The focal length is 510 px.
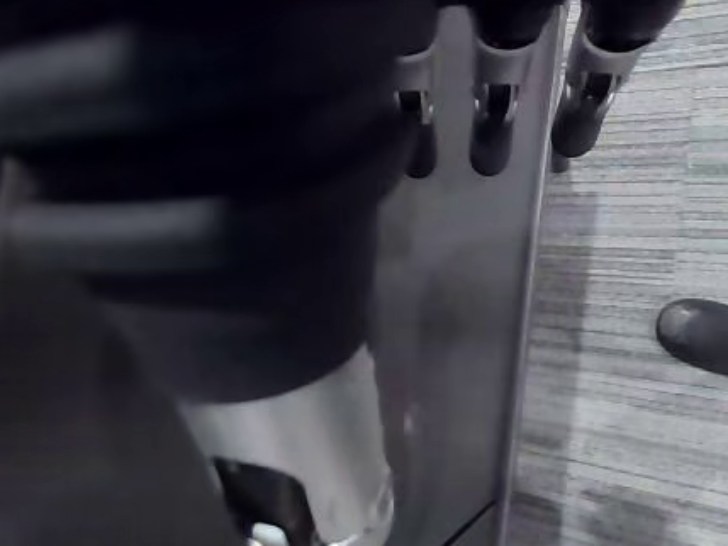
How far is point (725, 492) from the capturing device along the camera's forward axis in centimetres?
47.8

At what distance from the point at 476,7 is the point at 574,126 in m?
0.085

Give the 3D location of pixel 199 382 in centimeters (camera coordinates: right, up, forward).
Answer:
(-1.8, -1.2, 5.8)

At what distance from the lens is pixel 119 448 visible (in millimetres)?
99

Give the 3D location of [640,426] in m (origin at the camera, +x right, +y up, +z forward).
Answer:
(0.304, -0.168, 0.527)

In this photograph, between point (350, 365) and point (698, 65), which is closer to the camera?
point (350, 365)

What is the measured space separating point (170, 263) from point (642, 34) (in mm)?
93

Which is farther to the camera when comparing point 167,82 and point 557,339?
point 557,339

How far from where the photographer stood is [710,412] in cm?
49.5

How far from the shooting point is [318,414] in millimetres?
61

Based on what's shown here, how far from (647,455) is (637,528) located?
0.080 meters

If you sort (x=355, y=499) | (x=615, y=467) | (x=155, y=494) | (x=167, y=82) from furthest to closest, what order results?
(x=615, y=467), (x=155, y=494), (x=355, y=499), (x=167, y=82)

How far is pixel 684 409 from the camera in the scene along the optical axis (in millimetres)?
507

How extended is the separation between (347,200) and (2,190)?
57 millimetres

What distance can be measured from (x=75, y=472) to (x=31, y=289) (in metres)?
0.033

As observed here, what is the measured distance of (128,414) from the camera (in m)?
0.101

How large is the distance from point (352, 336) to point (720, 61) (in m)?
0.661

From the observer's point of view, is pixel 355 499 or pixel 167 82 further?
pixel 355 499

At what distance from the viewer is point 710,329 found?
1.560 feet

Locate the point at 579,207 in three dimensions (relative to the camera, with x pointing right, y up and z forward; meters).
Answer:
(0.260, 0.080, 0.595)

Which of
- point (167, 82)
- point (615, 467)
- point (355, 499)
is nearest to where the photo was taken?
point (167, 82)

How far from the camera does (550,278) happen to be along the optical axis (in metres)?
0.602

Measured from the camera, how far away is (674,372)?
1.695ft
